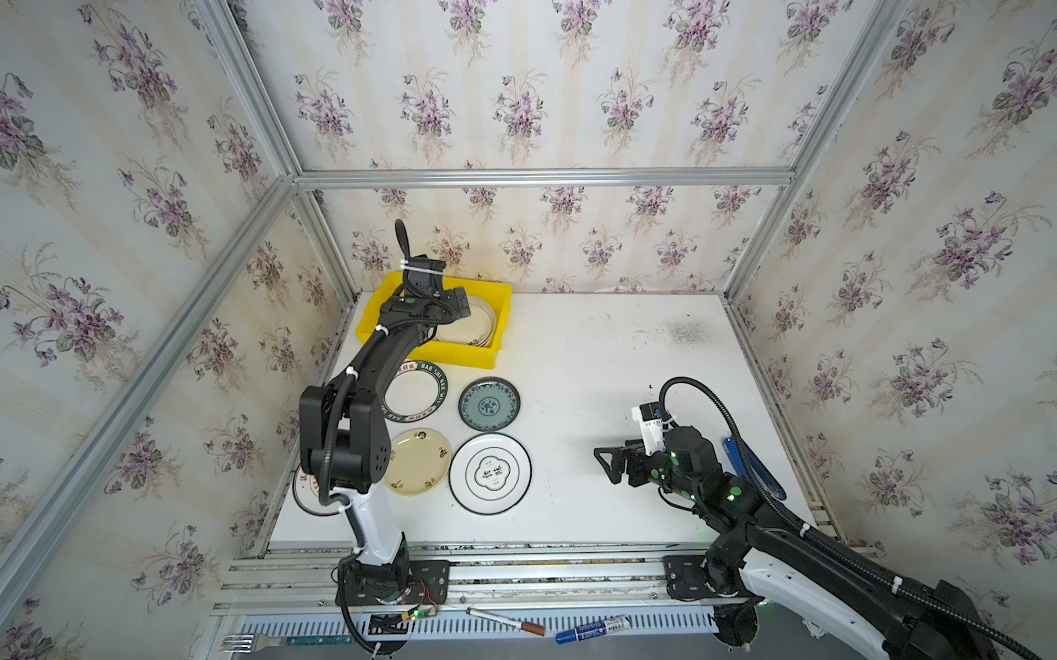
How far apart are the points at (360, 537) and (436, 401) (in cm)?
42.8
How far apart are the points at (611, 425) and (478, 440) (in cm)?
31.6
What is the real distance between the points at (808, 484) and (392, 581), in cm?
87.5
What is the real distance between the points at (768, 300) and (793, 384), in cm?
24.1
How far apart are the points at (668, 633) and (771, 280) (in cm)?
90.3
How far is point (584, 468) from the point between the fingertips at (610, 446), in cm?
9.3
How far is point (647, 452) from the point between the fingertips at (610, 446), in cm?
10.5
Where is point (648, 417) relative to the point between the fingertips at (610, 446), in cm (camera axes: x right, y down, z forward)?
5.1, -7.8, -9.0
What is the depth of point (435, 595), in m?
0.72
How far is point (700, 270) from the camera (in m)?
1.25
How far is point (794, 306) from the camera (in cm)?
103.1
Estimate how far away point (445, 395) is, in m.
0.99
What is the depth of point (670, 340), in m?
1.13
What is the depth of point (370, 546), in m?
0.60
